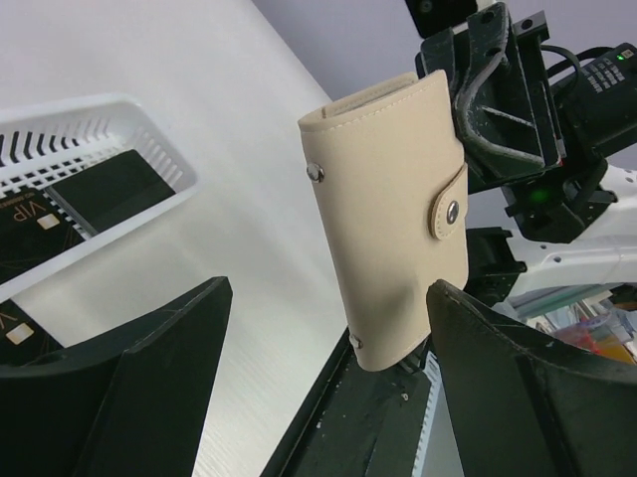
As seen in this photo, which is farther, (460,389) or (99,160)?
(99,160)

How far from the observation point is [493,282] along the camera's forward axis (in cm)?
41.7

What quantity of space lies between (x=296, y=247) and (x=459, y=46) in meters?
0.267

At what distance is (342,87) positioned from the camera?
0.731 m

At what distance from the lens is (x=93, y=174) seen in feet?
0.996

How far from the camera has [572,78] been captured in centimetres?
27.3

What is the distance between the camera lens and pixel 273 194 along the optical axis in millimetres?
456

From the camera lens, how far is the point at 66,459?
63mm

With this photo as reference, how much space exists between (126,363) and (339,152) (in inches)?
3.34

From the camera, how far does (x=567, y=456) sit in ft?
0.204

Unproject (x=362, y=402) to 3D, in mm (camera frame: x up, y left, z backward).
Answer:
(-163, -39, -384)

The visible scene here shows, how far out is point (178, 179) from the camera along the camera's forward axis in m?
0.345

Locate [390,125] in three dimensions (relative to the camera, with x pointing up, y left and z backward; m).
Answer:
(0.038, -0.023, -0.131)

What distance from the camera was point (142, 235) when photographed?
0.315 metres

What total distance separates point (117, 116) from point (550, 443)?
370mm

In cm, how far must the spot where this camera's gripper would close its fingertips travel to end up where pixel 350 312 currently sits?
1.5

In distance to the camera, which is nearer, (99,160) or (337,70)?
(99,160)

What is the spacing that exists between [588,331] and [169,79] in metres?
0.798

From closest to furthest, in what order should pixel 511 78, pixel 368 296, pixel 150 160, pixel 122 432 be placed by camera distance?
pixel 122 432, pixel 368 296, pixel 511 78, pixel 150 160

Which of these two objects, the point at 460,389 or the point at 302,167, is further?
the point at 302,167

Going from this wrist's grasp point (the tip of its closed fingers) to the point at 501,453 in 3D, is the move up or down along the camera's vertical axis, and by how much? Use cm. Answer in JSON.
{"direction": "down", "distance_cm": 2.7}

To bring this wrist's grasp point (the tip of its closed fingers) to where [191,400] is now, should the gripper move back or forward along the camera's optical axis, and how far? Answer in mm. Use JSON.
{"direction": "back", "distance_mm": 40}

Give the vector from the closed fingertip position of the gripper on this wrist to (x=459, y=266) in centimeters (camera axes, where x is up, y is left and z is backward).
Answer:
(0.6, -6.2, -3.1)

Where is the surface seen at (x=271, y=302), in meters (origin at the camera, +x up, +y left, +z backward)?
(-0.061, 0.050, -0.374)

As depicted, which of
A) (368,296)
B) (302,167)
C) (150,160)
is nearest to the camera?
(368,296)

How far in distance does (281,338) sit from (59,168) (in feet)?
0.747
